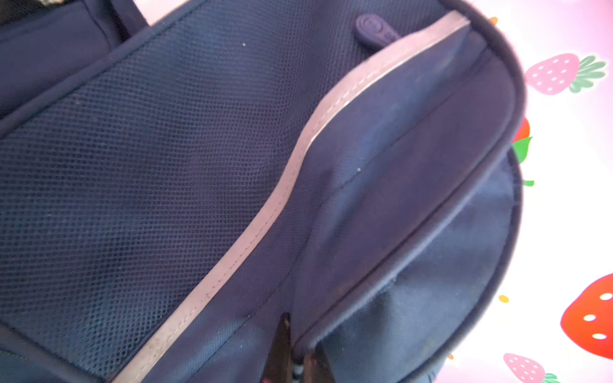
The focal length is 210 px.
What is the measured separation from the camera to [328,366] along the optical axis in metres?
0.065

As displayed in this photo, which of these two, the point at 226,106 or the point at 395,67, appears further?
the point at 226,106

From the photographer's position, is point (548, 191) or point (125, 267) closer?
point (125, 267)

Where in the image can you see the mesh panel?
[132, 185]

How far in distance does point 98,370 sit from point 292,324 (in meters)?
0.100

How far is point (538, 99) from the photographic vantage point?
40.7 cm

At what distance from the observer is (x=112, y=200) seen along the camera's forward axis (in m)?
0.098

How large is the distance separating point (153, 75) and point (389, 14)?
0.332ft

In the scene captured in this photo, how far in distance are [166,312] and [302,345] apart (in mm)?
80

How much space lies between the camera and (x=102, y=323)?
0.327ft

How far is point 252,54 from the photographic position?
0.103 meters

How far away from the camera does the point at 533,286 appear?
0.451 m

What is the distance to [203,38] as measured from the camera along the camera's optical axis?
101mm

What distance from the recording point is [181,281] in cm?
11.4

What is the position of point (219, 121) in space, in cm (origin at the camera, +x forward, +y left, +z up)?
(10.6, 3.9, 3.7)

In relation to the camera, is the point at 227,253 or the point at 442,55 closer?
the point at 442,55

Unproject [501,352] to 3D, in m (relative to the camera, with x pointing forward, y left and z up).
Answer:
(0.509, -0.487, -0.337)
